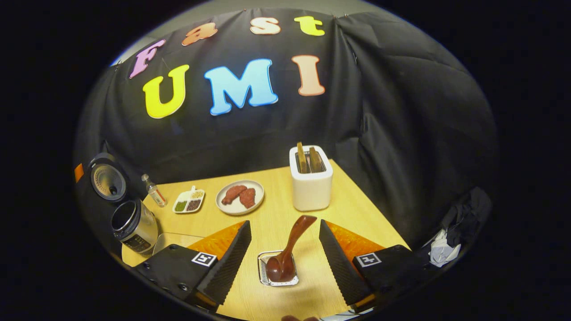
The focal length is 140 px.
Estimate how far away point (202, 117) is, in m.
0.613
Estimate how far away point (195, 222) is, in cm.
42.4
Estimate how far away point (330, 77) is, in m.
0.678
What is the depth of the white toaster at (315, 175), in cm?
38.6
